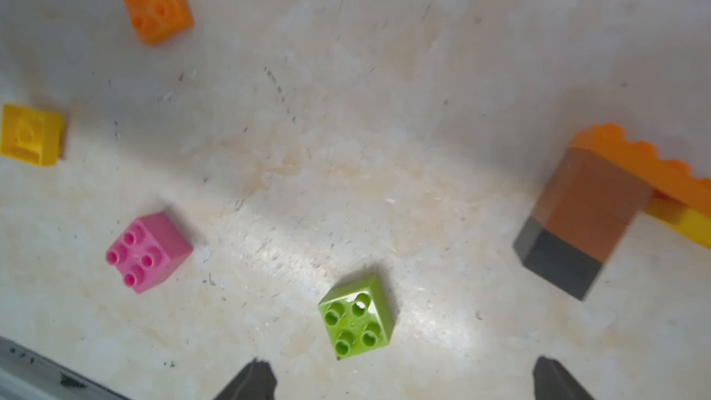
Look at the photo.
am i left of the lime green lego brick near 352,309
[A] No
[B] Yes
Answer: [A] No
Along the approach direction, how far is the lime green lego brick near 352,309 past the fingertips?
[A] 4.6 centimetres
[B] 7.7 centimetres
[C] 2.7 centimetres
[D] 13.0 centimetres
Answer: [B] 7.7 centimetres
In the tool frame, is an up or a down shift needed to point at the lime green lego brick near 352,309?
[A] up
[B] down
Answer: [B] down
